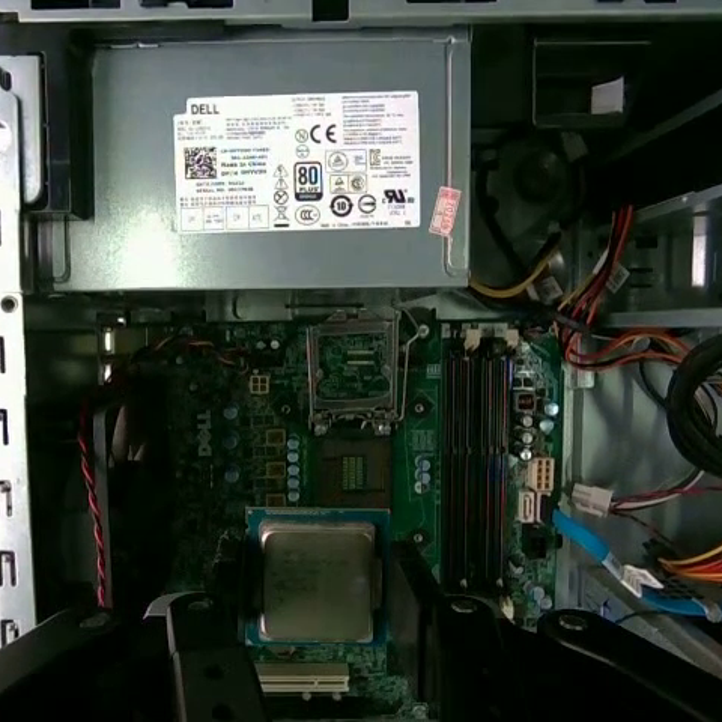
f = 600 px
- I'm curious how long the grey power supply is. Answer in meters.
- 0.119 meters.
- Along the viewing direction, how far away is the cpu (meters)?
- About 0.160 meters from the camera.
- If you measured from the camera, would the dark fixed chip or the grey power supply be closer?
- The grey power supply is the nearer one.
